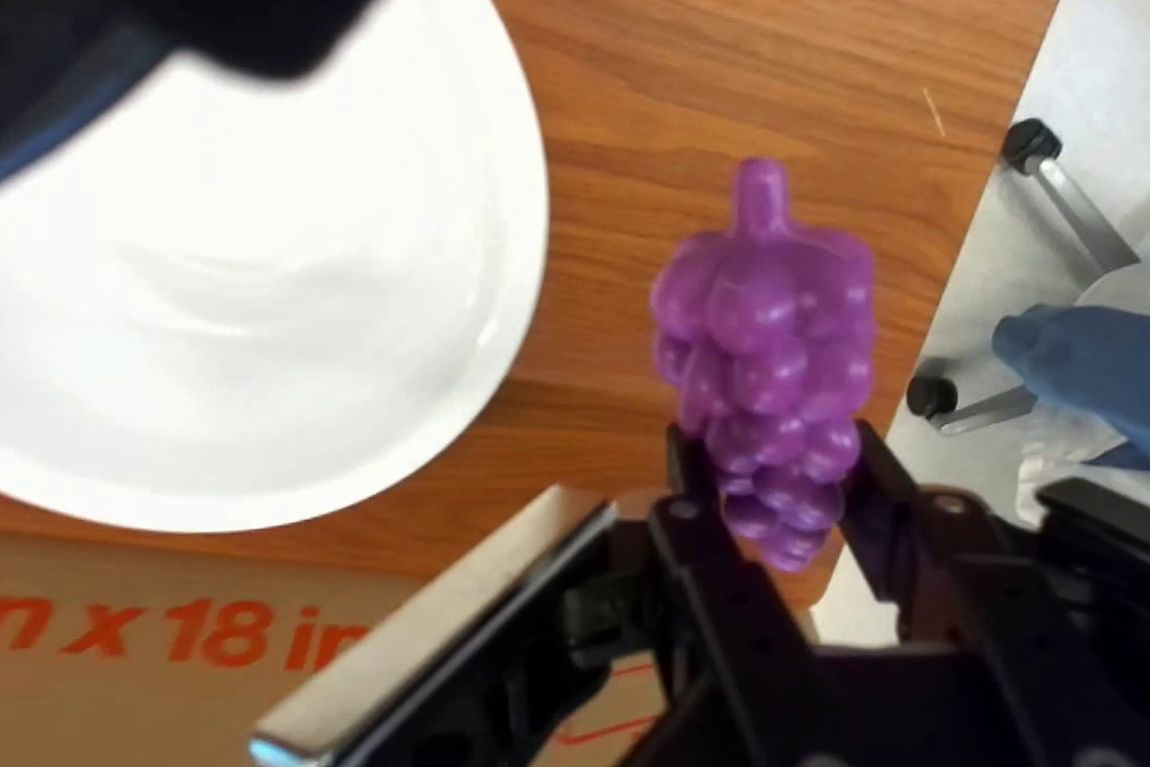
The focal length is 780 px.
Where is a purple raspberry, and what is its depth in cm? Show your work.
Pixel: (767, 352)
Opposite edges: (658, 369), (872, 362)
Size in the image = √((872 - 658)² + (369 - 362)²) = 214 px
Real size ≈ 4.0 cm
Distance from the camera = focal length · real size / size in the image = 780 · 4.0 / 214 = 14.6 cm
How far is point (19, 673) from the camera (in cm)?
28.6
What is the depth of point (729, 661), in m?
0.09
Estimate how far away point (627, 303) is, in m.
0.32
